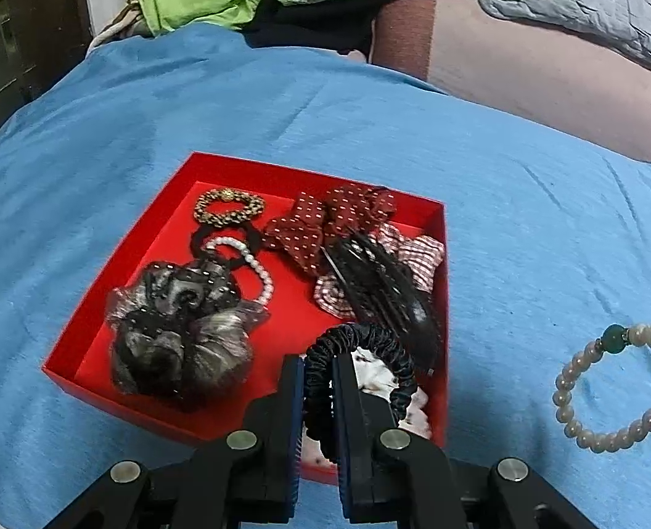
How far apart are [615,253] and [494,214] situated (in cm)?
16.7

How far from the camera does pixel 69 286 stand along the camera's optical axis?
0.828ft

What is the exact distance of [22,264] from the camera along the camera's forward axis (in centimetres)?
25.9

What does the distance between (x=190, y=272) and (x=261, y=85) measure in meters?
0.38

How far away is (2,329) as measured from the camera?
21.6cm

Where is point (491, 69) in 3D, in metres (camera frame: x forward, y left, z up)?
(0.540, -0.282, 0.330)

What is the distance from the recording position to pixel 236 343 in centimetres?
21.3

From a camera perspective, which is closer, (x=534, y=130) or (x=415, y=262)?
(x=415, y=262)

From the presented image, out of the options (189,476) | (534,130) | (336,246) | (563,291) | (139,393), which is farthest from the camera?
(534,130)

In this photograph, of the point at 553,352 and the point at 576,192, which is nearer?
the point at 553,352

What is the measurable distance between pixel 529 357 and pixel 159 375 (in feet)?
0.84

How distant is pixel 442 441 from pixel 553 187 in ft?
1.22

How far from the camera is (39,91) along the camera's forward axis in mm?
731

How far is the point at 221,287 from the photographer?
22.3cm

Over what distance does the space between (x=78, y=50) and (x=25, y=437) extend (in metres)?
1.10

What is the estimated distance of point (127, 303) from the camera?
201 mm

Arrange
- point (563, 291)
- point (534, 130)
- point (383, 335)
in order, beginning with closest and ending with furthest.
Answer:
point (383, 335) → point (563, 291) → point (534, 130)

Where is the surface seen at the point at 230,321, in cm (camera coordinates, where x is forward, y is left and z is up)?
(21.6, 5.5, -3.3)

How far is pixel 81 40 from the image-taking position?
0.79 meters

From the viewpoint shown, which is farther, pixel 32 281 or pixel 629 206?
pixel 629 206

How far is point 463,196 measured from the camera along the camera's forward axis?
14.75 inches

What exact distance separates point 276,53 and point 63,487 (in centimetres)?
63.6

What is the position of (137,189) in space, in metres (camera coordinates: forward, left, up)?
(0.331, 0.182, 0.073)
